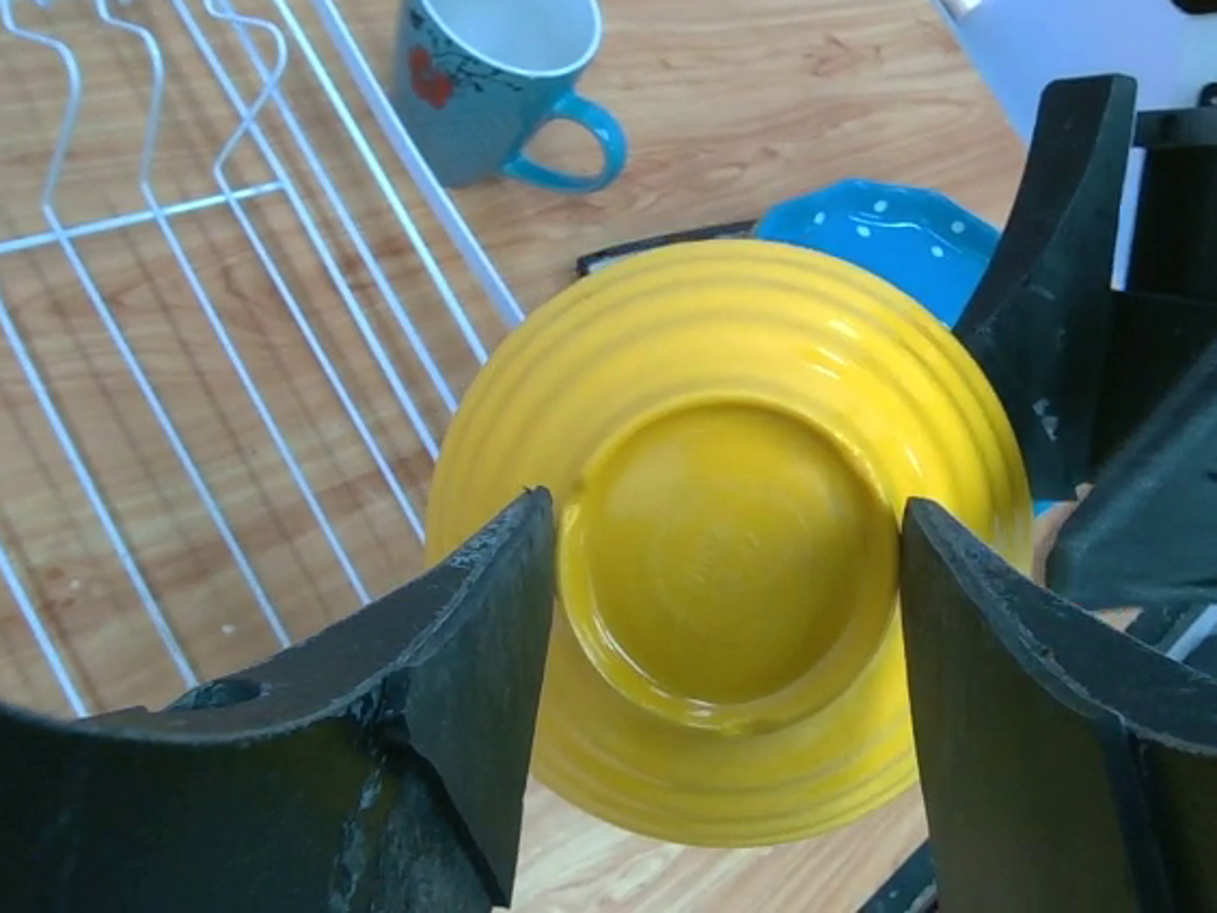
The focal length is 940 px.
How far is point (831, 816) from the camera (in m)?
0.162
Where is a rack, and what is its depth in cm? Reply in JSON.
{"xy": [154, 324], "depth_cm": 36.6}
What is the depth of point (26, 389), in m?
0.335
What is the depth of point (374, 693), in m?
0.072
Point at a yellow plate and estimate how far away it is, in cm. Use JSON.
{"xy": [732, 396], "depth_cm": 14.8}
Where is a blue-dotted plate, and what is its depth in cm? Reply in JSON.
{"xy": [885, 227], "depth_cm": 49.8}
